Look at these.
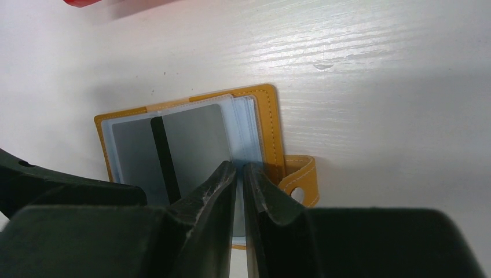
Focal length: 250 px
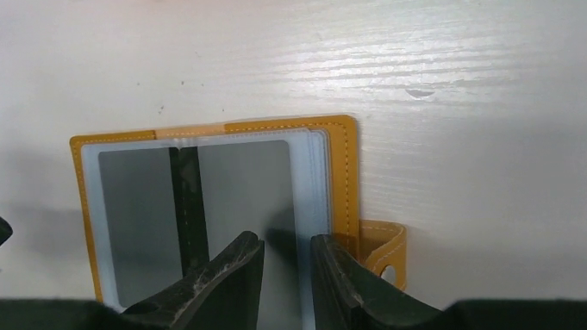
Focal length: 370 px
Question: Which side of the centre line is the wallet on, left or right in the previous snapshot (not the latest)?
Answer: left

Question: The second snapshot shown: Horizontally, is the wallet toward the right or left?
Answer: left

